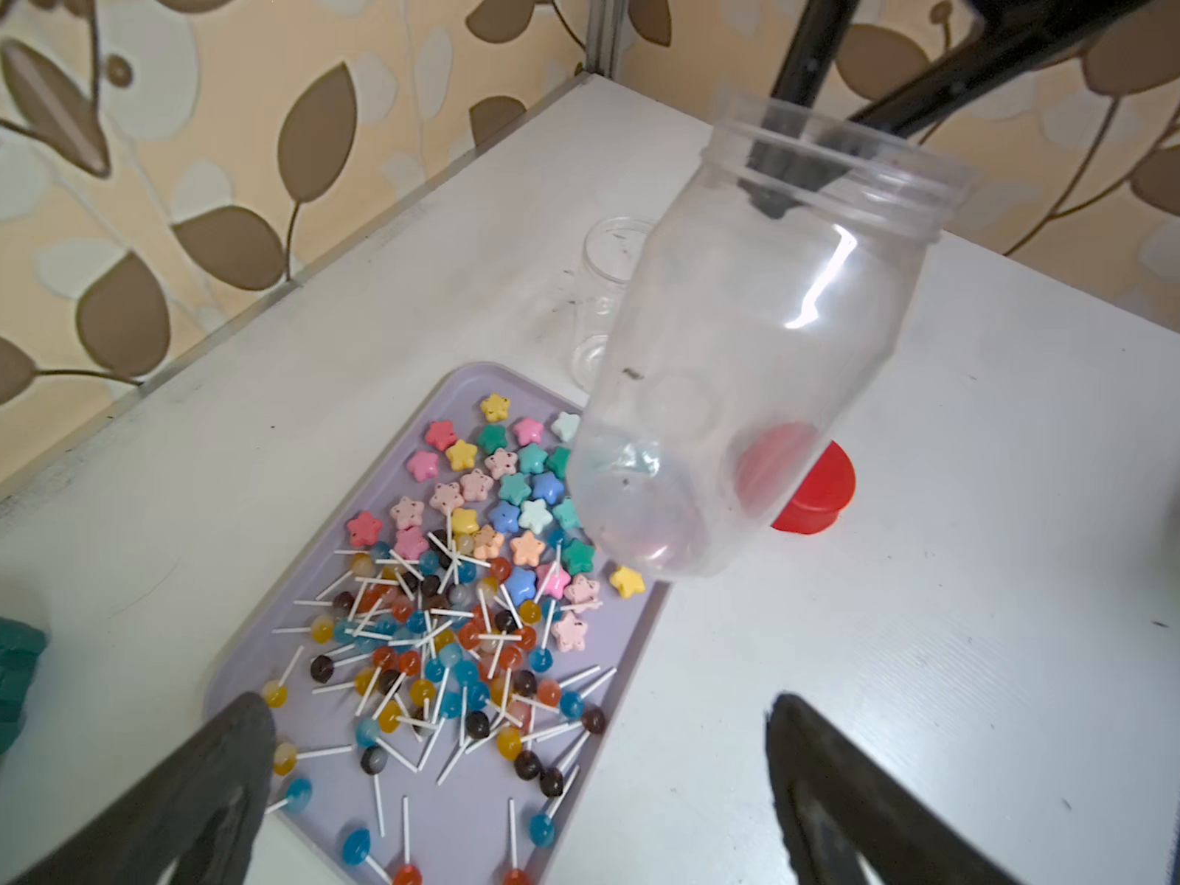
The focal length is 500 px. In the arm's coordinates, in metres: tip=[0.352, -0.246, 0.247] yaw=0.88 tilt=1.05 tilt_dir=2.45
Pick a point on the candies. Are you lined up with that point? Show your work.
Candies: at (466, 599)
Spot straight below the gripper: (525, 764)
Offset right in the picture ≈ -0.039 m
Offset up in the picture ≈ 0.087 m
Picture right, in the arm's axes = (cos(yaw), sin(yaw)) = (cos(0.88), sin(0.88)) = (0.637, 0.771)
Picture up, in the arm's axes = (-sin(yaw), cos(yaw)) = (-0.771, 0.637)
Move = offset right * picture right + offset up * picture up = -0.039 * (0.637, 0.771) + 0.087 * (-0.771, 0.637) = (-0.092, 0.025) m
New position = tip + move = (0.352, -0.246) + (-0.092, 0.025) = (0.260, -0.221) m
Length of the move = sqrt((-0.092)^2 + 0.025^2) = 0.095 m
Lined up (within 0.02 m)? 0.095 >= 0.02, so no
